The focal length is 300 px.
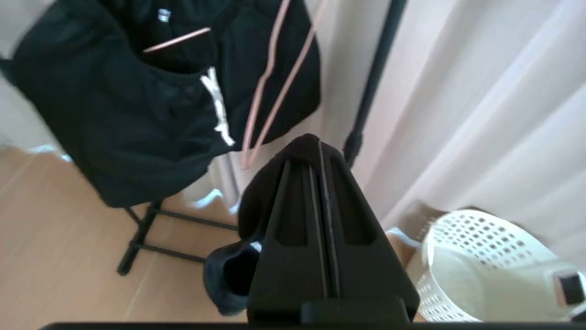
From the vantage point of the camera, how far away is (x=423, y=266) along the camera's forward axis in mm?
977

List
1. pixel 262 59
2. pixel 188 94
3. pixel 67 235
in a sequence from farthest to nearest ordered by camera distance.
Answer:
pixel 67 235
pixel 262 59
pixel 188 94

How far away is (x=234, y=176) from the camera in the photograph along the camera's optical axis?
1.12m

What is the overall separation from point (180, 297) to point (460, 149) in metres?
1.11

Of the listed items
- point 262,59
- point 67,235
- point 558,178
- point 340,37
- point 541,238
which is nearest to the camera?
point 262,59

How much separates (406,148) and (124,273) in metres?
1.17

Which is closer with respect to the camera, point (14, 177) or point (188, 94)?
point (188, 94)

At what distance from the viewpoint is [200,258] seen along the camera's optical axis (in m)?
1.24

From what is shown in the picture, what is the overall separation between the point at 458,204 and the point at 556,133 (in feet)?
1.30

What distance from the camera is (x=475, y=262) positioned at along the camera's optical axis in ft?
4.03

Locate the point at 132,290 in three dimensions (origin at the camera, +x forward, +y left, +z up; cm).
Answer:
(116.8, 63.7, -49.3)

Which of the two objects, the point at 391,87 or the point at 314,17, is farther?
the point at 391,87

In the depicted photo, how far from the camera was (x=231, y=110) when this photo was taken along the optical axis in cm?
57.4

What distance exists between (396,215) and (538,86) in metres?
0.66

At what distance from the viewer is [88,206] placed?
1.37 meters

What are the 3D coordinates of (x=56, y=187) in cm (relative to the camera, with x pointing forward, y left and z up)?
(141.9, 114.3, -10.7)

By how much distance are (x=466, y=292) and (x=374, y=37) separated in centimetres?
109.5

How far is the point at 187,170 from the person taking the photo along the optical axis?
601 mm

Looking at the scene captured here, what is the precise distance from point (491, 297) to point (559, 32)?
3.298 ft

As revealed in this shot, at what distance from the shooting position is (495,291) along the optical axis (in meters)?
1.13

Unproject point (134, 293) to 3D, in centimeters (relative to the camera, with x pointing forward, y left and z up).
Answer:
(116.1, 62.7, -50.4)

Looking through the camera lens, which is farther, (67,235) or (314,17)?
(67,235)

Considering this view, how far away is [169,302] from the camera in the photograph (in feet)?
3.77
